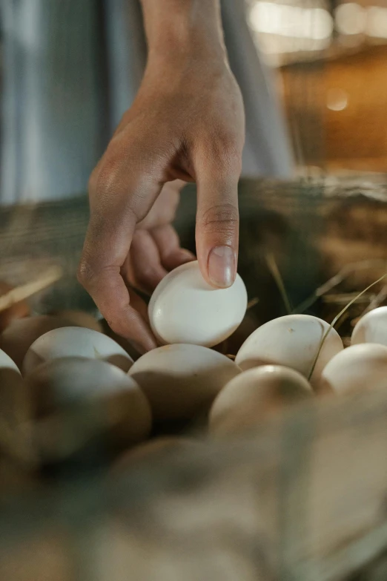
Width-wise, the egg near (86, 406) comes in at 4.0 centimetres.
